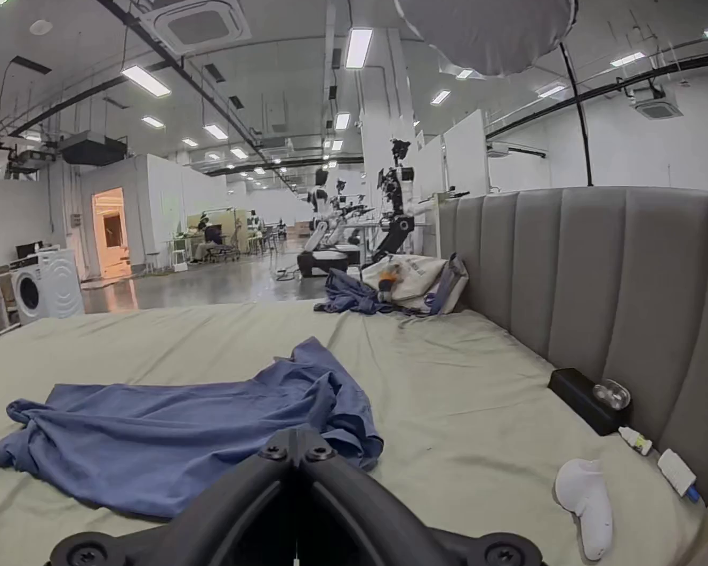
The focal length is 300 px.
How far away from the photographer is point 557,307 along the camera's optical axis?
53.7 cm

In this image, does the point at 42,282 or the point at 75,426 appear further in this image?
the point at 42,282

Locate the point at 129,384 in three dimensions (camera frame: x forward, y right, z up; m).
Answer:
(0.473, -0.448, -0.203)

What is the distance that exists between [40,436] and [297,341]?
59.1 centimetres

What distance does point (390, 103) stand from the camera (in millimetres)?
5785

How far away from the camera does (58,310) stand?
2.01m

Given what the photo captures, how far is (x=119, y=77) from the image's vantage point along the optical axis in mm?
3219

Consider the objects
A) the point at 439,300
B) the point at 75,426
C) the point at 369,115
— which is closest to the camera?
the point at 75,426

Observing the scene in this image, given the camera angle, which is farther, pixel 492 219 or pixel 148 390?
pixel 492 219

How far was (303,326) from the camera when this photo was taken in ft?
2.73

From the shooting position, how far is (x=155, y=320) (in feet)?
2.95

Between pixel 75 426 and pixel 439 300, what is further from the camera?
pixel 439 300

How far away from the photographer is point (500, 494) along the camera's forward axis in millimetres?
263

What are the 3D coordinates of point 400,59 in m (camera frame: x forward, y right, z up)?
(5.555, 1.235, 4.885)

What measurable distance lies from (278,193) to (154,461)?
24.830ft

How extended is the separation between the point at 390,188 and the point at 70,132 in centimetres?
777.2

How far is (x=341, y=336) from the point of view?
2.458 ft

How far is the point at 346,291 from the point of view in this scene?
1.05m

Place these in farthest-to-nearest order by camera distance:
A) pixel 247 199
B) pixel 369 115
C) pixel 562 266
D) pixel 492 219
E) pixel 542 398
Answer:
1. pixel 247 199
2. pixel 369 115
3. pixel 492 219
4. pixel 562 266
5. pixel 542 398

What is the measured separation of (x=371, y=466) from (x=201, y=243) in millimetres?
7338

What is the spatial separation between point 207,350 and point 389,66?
23.161 feet

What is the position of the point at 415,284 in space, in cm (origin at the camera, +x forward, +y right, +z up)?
(94.8, 19.4, -0.2)

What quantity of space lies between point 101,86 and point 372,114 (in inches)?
206.83
